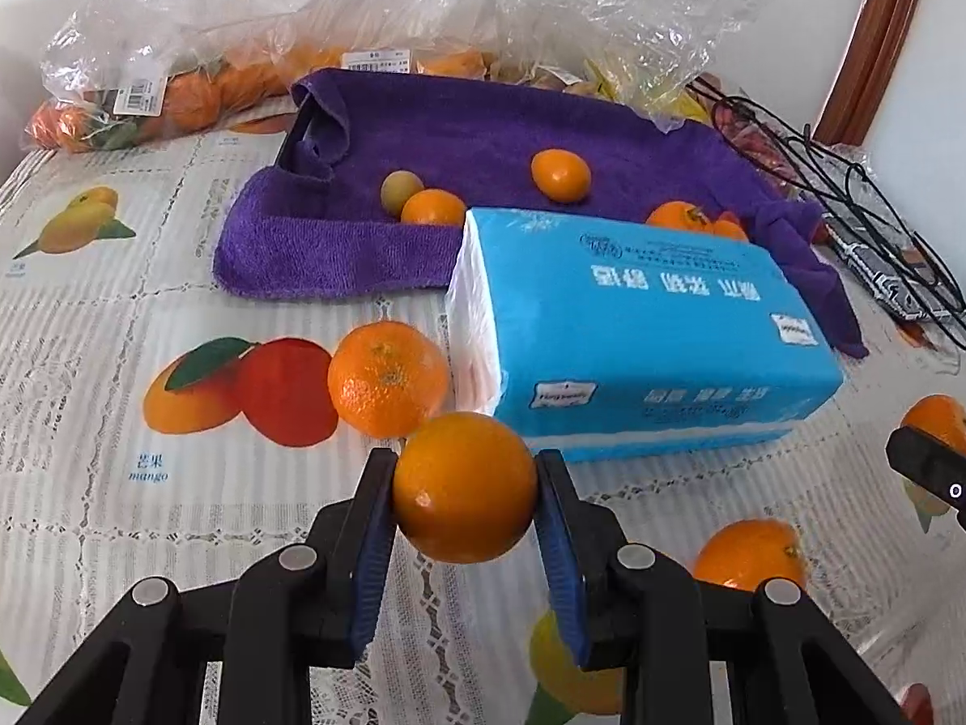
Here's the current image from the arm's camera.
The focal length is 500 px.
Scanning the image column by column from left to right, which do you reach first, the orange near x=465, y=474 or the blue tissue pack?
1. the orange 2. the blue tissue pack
1
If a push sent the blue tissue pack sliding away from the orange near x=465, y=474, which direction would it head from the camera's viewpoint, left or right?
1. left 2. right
2
